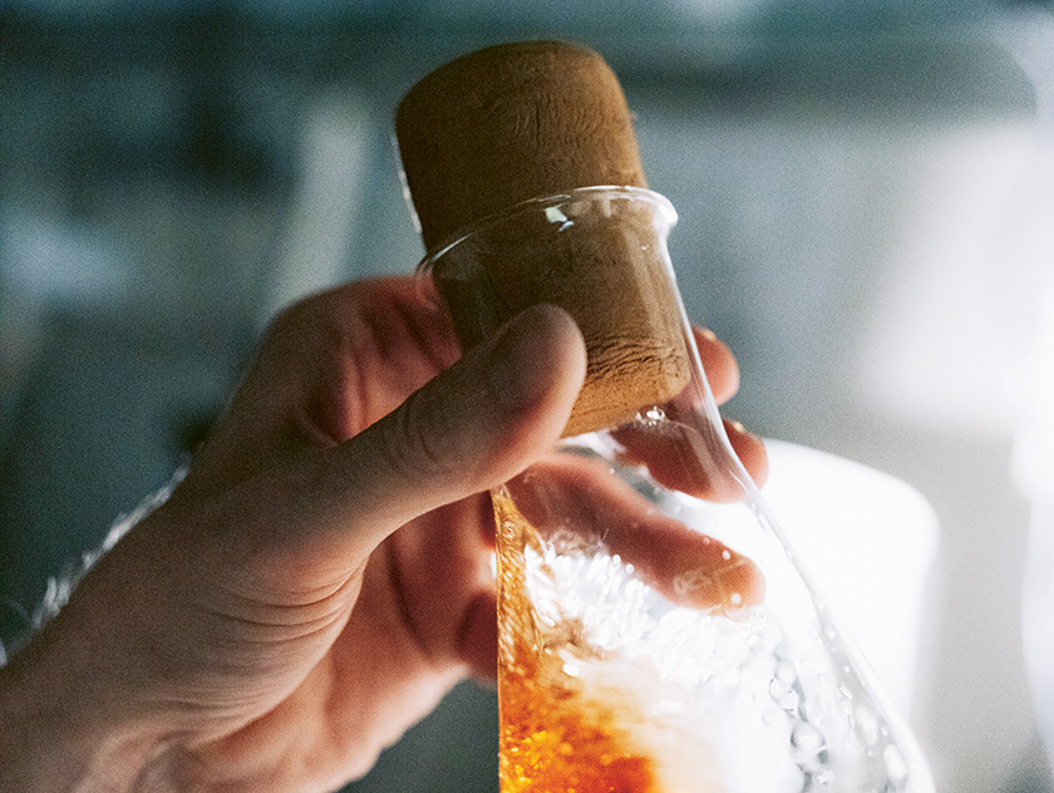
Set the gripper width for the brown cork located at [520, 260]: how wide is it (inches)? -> My estimate is 1.4 inches.
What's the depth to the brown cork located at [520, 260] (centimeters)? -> The camera is 17.2 centimeters from the brown cork located at [520, 260].
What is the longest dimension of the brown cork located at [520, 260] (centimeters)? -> Somewhere around 6.0 centimeters.
